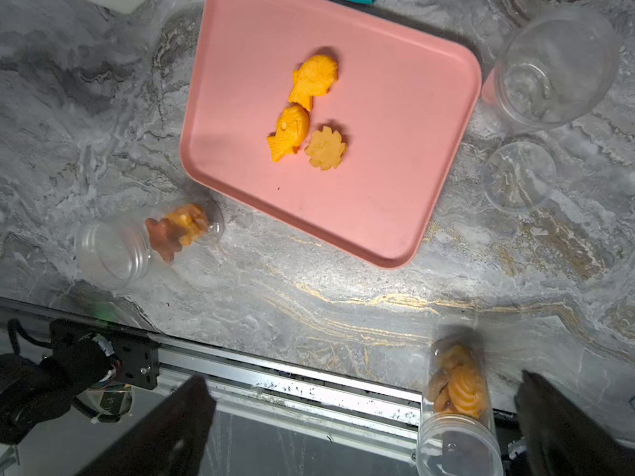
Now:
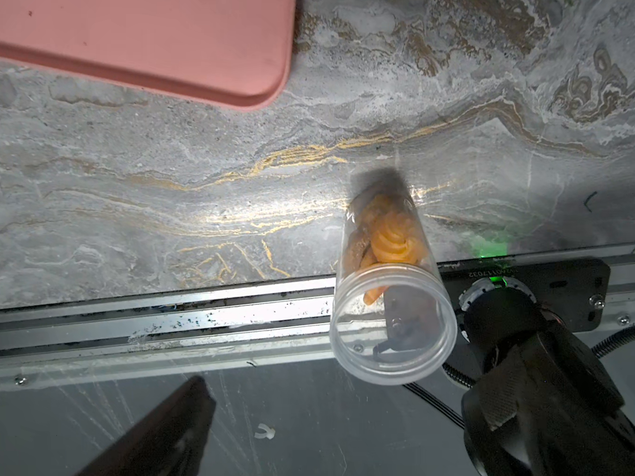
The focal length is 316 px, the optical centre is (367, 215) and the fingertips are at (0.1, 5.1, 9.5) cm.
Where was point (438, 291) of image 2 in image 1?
[493, 446]
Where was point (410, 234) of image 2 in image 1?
[478, 388]
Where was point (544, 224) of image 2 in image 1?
[591, 407]
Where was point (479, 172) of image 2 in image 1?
[538, 350]
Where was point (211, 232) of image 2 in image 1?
[332, 332]
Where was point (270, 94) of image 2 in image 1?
[400, 262]
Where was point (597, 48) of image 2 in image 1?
out of view
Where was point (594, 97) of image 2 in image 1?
out of view
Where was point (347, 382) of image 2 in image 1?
out of view
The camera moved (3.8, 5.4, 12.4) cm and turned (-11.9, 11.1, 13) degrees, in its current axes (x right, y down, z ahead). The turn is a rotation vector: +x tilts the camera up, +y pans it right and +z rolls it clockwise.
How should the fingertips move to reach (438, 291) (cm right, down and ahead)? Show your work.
Same point in image 1: (493, 446)
Lens distortion: small, but non-square pixels can throw off triangulation
Depth ≈ 16.4 cm
Right of the camera ≈ 3.7 cm
Down from the camera ≈ 3.7 cm
From the fingertips = (right, down, depth) − fingertips = (3.7, 3.7, 16.4) − (0.1, 5.1, 9.5) = (3.6, -1.4, 6.9) cm
Between the fingers? no
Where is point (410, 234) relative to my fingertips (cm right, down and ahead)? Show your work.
Same point in image 1: (478, 388)
Lens distortion: small, but non-square pixels can throw off triangulation
Depth ≈ 19.7 cm
Right of the camera = (x − centre x) × depth / focal length = (410 − 367) × 19.7 / 316 = 2.7 cm
Down from the camera = (y − centre y) × depth / focal length = (234 − 215) × 19.7 / 316 = 1.2 cm
From the fingertips = (right, down, depth) − fingertips = (2.7, 1.2, 19.7) − (0.1, 5.1, 9.5) = (2.6, -3.9, 10.2) cm
Between the fingers? no
